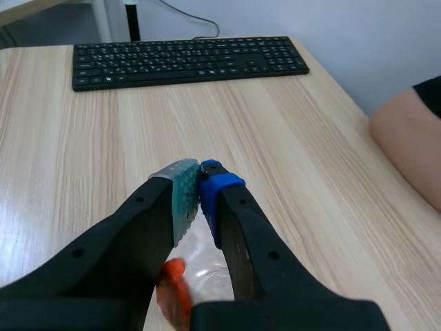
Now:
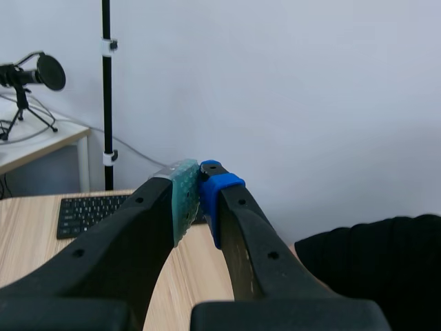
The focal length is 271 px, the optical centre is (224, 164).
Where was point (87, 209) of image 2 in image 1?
[109, 56]
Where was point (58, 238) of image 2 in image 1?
[75, 89]
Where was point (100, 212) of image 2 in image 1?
[125, 60]
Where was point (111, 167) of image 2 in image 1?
[134, 5]
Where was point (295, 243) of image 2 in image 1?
[417, 83]
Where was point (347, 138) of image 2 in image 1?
out of view
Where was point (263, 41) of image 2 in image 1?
out of view
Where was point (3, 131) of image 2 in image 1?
out of view
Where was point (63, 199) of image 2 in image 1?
[75, 45]
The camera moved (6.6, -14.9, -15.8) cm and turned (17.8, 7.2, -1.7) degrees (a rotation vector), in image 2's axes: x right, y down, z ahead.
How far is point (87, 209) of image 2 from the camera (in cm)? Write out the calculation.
Match in image 1: (109, 56)
Lens distortion: small
Without the rotation = (109, 56) rotated by (-17.8, -7.2, 1.7) degrees = (79, 138)
Shift in y = 138 - 209 = -71 px
Pixels from centre = 138 - 164 = -26 px
Depth = (focal length * move down - pixels from centre * move ahead) / shift = (271 * (-14.9) - (-26) * (-15.8)) / (-71) = (-4037.9 - 410.8) / (-71) = -4448.7 / (-71) = 62.7 cm
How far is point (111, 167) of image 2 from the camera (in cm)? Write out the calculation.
Match in image 1: (134, 5)
Lens distortion: small
Without the rotation = (134, 5) rotated by (-17.8, -7.2, 1.7) degrees = (111, 96)
Shift in y = 96 - 167 = -71 px
Pixels from centre = 96 - 164 = -68 px
Depth = (focal length * move down - pixels from centre * move ahead) / shift = (271 * (-14.9) - (-68) * (-15.8)) / (-71) = (-4037.9 - 1074.4) / (-71) = -5112.3 / (-71) = 72.0 cm
